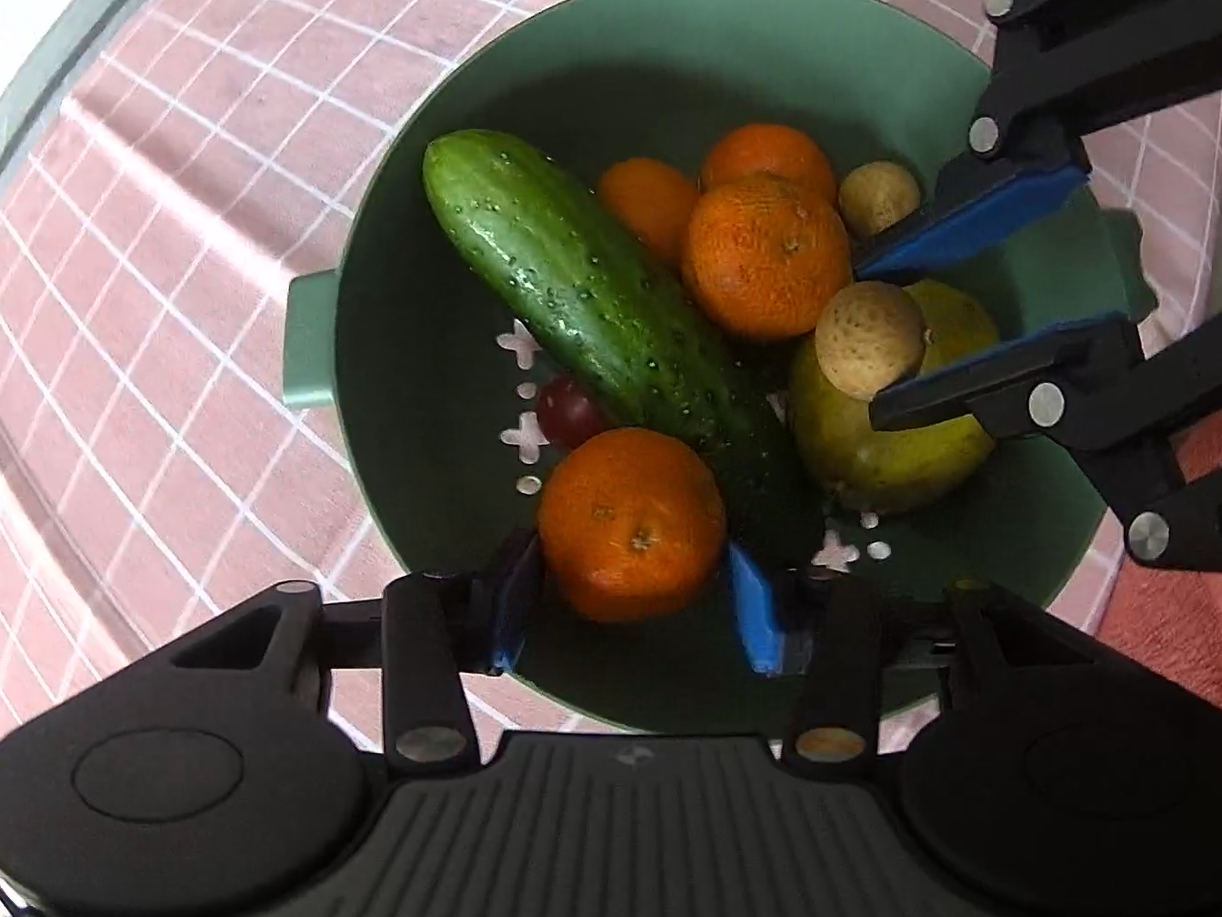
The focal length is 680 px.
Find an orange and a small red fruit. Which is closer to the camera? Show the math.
Orange: at (629, 523), depth ≈ 14.3 cm
Small red fruit: at (565, 409), depth ≈ 19.7 cm
Comparison: 14.3 < 19.7
Closer to the camera: orange
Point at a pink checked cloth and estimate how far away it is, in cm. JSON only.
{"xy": [174, 232], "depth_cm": 24.9}
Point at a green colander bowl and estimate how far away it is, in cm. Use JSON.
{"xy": [720, 15], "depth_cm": 17.7}
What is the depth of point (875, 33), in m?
0.168
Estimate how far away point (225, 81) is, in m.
0.267
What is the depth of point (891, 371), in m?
0.133
